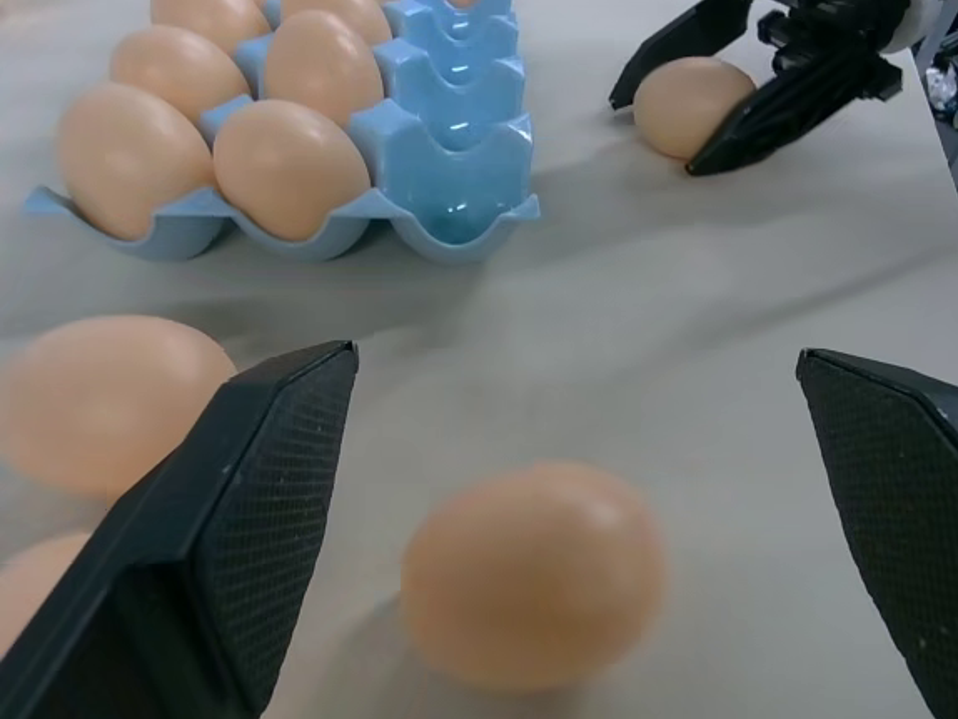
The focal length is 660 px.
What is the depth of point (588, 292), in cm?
20.4
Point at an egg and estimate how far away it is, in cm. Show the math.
Pixel: (531, 581)
Edges: (502, 476), (562, 685)
Size in the image = √((562 − 502)² + (685 − 476)²) = 217 px
Real size ≈ 4.0 cm
Depth = focal length × real size ÷ size in the image = 660 × 4.0 ÷ 217 = 12.2 cm
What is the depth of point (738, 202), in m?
0.245
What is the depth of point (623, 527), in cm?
12.3
